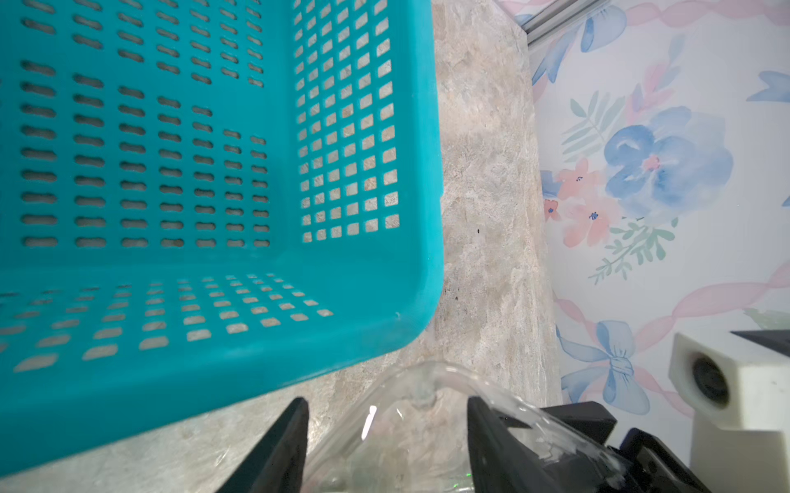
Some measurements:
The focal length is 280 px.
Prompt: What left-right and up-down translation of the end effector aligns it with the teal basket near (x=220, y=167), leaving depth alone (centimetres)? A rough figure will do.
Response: left by 10, up by 6

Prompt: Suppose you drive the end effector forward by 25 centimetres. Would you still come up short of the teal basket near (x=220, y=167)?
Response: No

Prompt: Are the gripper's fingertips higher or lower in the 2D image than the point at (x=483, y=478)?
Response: Higher

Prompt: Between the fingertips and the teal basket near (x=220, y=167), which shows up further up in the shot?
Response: The teal basket near (x=220, y=167)

